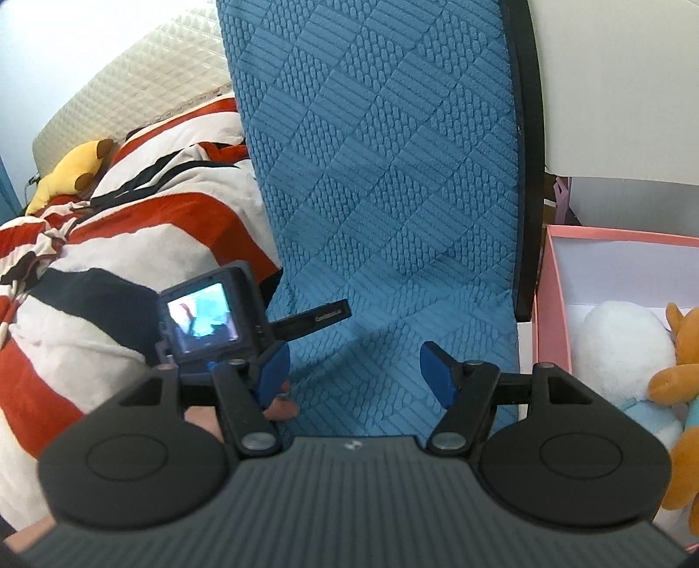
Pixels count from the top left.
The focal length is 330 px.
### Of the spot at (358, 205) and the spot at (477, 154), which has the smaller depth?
the spot at (477, 154)

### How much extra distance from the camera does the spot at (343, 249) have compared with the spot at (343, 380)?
4.2in

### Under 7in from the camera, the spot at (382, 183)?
no

